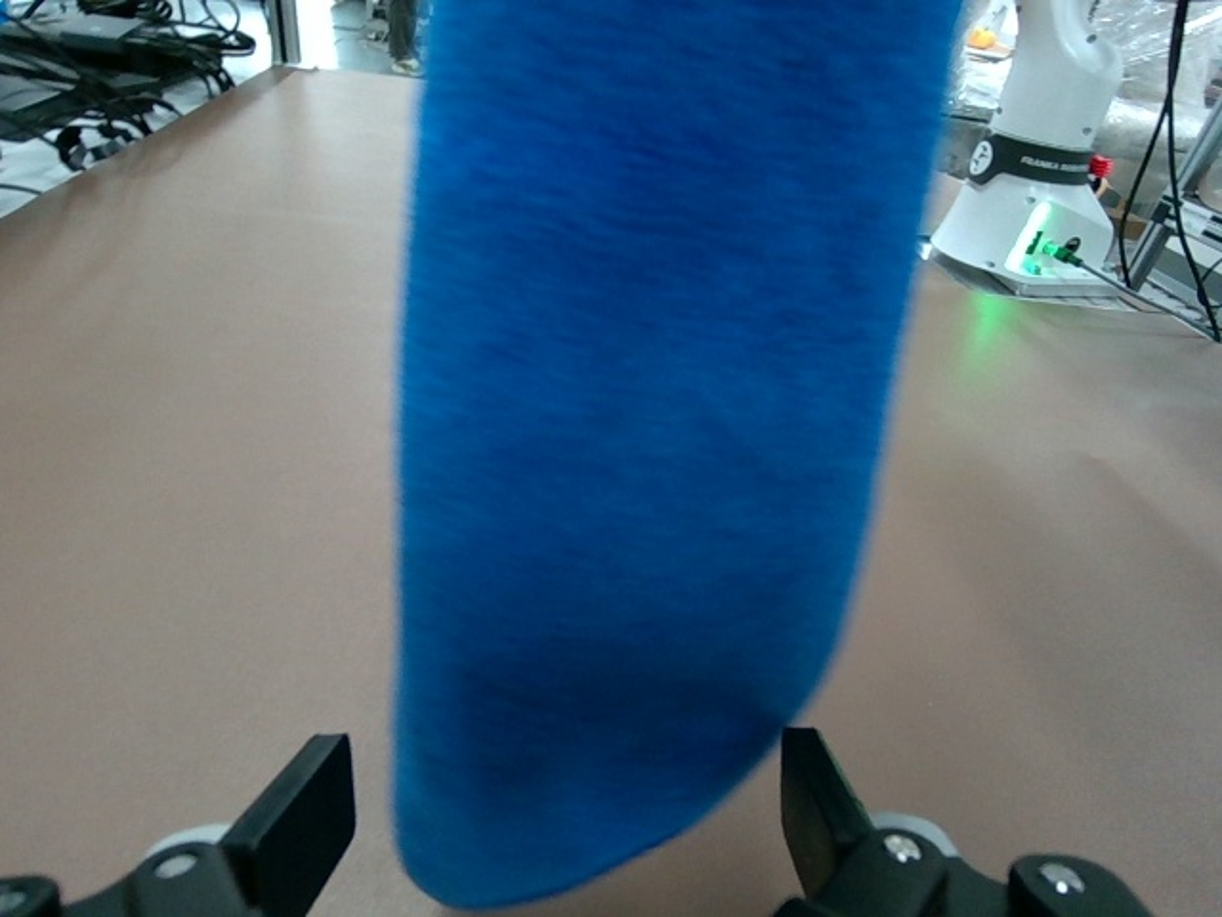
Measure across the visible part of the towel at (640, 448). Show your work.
Actual size ≈ 8.3 cm
Edges: (399, 430), (876, 467)
Size in the image = sqrt((876 - 399)^2 + (467 - 430)^2) = 478 px
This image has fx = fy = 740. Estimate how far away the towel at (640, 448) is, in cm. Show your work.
Distance from the camera = focal length * actual size / size in the image = 740 * 8.3 / 478 = 12.8 cm
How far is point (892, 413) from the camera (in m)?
0.56
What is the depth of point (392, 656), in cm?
31.7
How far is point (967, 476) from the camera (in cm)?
50.0
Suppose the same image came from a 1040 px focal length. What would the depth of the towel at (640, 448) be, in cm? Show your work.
Distance from the camera = focal length * actual size / size in the image = 1040 * 8.3 / 478 = 18.1 cm
